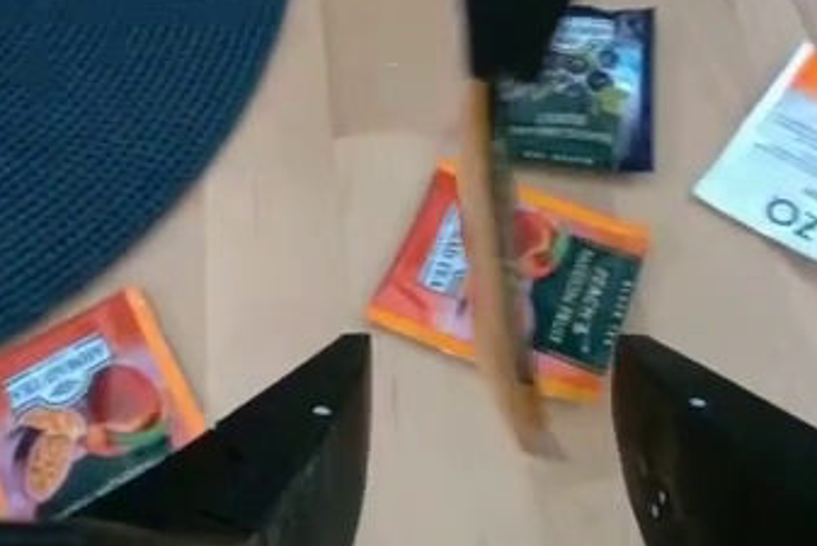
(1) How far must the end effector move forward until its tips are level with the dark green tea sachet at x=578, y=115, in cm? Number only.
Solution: 18.2
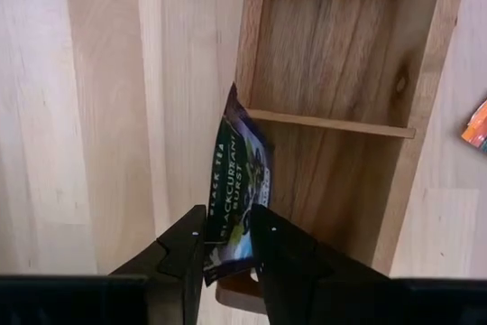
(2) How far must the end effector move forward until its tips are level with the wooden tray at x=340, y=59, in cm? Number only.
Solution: 6.7
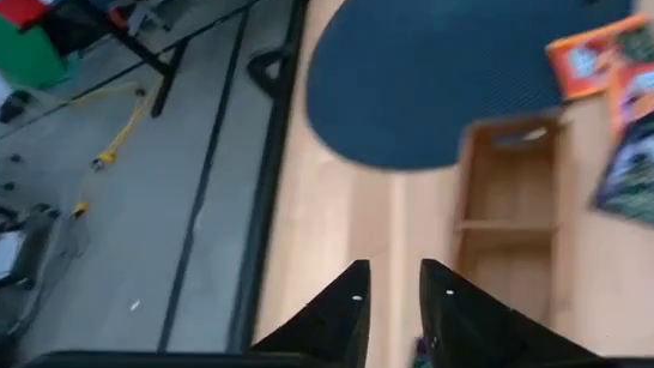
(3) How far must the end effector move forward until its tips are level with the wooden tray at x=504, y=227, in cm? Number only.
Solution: 15.2
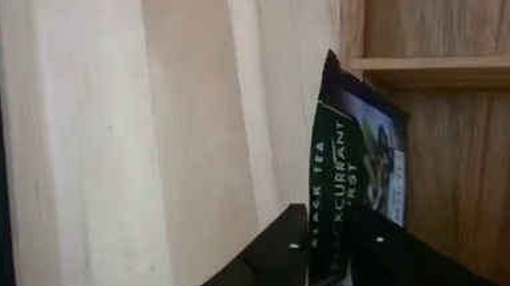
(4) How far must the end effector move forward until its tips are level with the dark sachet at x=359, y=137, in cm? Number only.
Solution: 0.9
